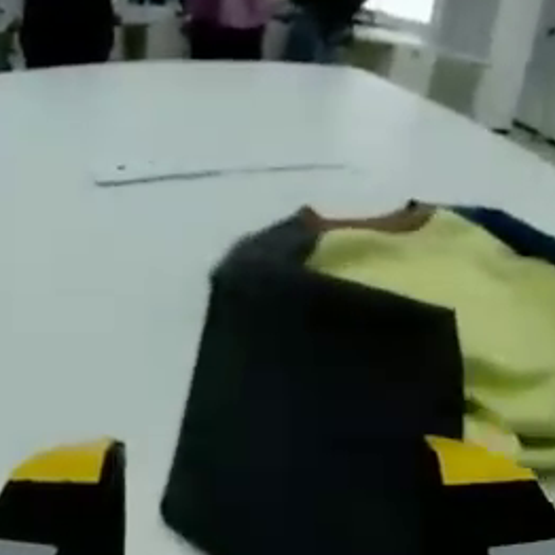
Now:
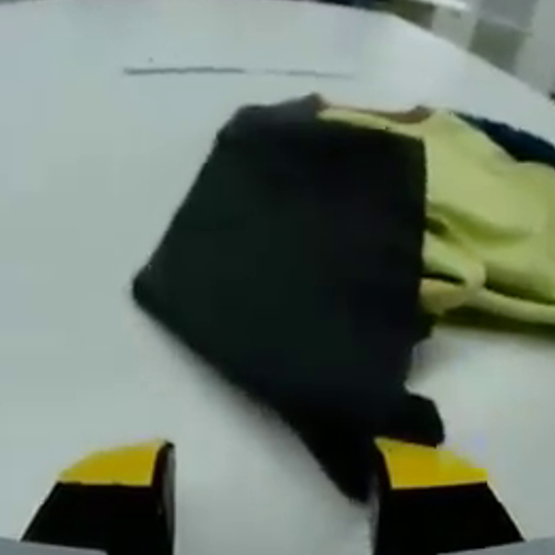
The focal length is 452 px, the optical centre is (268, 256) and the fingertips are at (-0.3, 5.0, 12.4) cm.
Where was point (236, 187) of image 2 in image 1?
[244, 362]
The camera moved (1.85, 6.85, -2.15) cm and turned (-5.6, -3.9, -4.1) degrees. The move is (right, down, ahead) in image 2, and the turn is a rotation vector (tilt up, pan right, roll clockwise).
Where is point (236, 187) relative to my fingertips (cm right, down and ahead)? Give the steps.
In image 1: (244, 362)
Lens distortion: small
Corrected for the turn = (244, 362) rotated by (5.6, 3.9, 4.1) degrees = (269, 315)
Disparity in y = 315 - 187 = 128 px
Pixels from centre = 315 - 256 = 59 px
Depth = (focal length · move down - pixels from centre · move ahead) / disparity = (452 · 6.85 - 59 · (-2.15)) / 128 = (3096.2 - (-126.85)) / 128 = 3223.05 / 128 = 25.2 cm
Right of the camera = (x - centre x) · depth / focal length = (236 - 268) · 25.2 / 452 = -1.8 cm
Down from the camera = (y - centre y) · depth / focal length = (187 - 256) · 25.2 / 452 = -3.8 cm
Offset = (right, down, depth) - fingertips = (-1.8, -3.8, 25.2) - (-0.3, 5.0, 12.4) = (-1.5, -8.8, 12.8) cm
Between the fingers? no
